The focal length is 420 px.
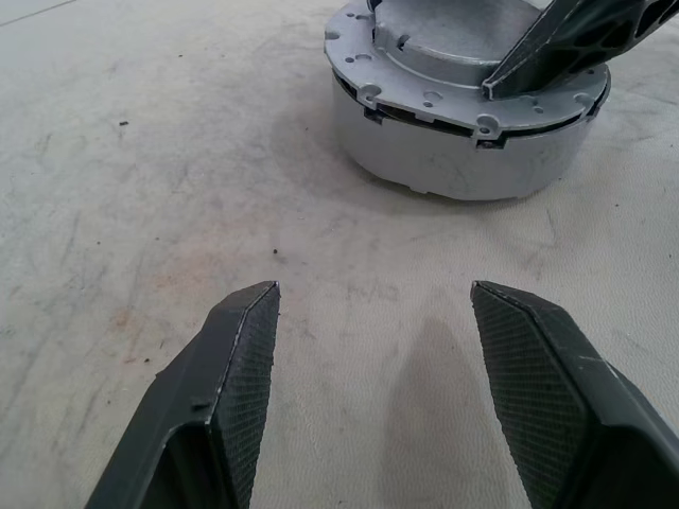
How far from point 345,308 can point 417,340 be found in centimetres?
1.9

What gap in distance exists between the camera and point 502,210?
122 millimetres

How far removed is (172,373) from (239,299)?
0.034m

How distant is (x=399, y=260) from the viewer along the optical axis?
0.365 ft

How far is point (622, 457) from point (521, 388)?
22 millimetres

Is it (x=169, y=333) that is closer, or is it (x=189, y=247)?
(x=169, y=333)

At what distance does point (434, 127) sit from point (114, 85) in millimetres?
133

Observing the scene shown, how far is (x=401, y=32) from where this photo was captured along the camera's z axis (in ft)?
0.374

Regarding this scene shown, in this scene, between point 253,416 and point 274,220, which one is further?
point 274,220

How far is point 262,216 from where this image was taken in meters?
0.123

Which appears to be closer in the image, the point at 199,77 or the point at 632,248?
the point at 632,248

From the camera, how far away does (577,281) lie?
0.098 meters

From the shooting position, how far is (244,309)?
0.291 ft

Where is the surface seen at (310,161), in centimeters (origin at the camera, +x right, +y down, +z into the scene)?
(-1.0, -3.2, 13.9)

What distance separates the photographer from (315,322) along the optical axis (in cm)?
9.3

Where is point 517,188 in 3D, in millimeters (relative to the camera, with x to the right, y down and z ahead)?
(49, -19, 116)

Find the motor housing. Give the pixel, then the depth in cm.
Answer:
(456, 159), 10.9 cm

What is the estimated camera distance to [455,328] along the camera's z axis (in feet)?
0.293
